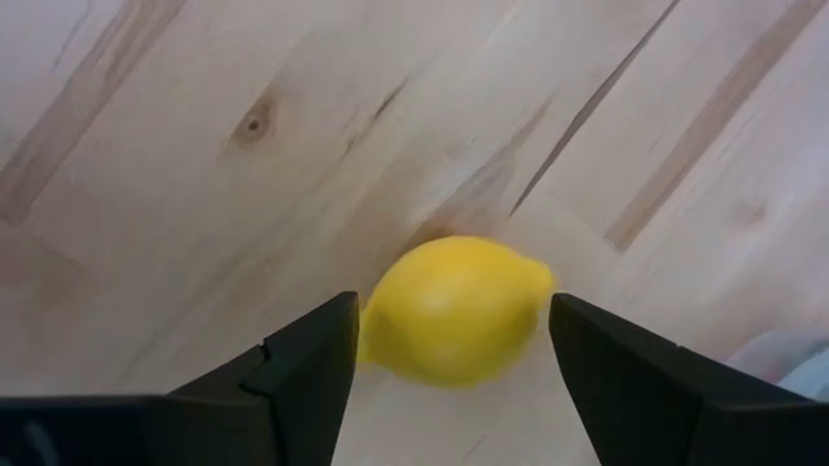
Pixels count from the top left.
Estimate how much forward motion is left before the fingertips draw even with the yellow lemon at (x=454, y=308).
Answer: 1.0 centimeters.
